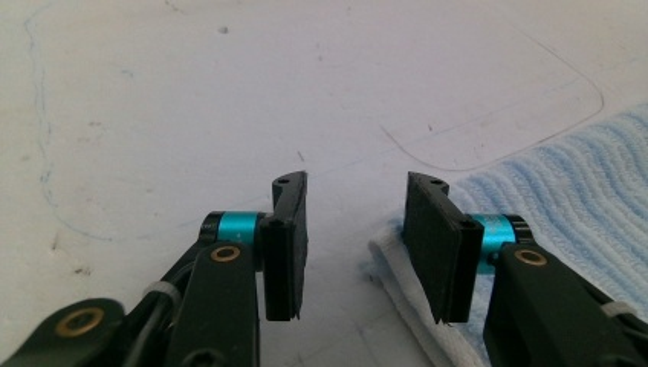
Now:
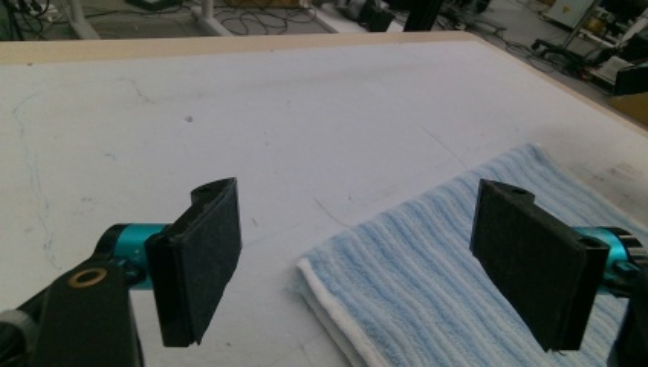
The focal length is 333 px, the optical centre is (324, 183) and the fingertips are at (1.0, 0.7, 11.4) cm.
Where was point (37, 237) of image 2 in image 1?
[34, 167]
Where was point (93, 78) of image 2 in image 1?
out of view
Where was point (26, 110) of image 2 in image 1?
[39, 22]
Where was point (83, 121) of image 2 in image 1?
[100, 34]
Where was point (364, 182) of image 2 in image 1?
[450, 108]
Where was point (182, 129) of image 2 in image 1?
[215, 41]
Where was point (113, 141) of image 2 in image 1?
[132, 56]
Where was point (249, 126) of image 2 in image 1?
[298, 37]
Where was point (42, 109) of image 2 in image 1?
[55, 20]
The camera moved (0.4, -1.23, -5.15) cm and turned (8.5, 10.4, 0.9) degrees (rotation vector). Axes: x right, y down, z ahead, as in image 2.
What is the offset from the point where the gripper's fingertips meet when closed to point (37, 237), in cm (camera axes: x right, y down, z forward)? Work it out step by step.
In image 1: (34, 167)
Lens distortion: small
With the camera's turn undone = (34, 167) rotated by (-8.5, -10.4, -0.9) degrees = (-96, 225)
Shift in x = -96 − 37 = -133 px
Pixels from centre = -96 − 324 = -420 px
Depth = (focal length × move right − pixels from centre × move ahead) / shift = (333 × 0.4 − (-420) × (-5.15)) / (-133) = (133.2 − 2163) / (-133) = -2029.8 / (-133) = 15.3 cm
Right of the camera = (x − centre x) × depth / focal length = (37 − 324) × 15.3 / 333 = -13.2 cm
Down from the camera = (y − centre y) × depth / focal length = (237 − 183) × 15.3 / 333 = 2.5 cm
Offset = (right, down, depth) − fingertips = (-13.2, 2.5, 15.3) − (1.0, 0.7, 11.4) = (-14.2, 1.8, 3.9) cm
Between the fingers? no
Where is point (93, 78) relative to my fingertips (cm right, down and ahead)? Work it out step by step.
In image 1: out of view, so can't triangulate
Depth ≈ 24.4 cm
Right of the camera ≈ -17.1 cm
Down from the camera ≈ -7.8 cm
Offset = (right, down, depth) − fingertips = (-17.1, -7.8, 24.4) − (1.0, 0.7, 11.4) = (-18.1, -8.5, 13.0) cm
Between the fingers? no
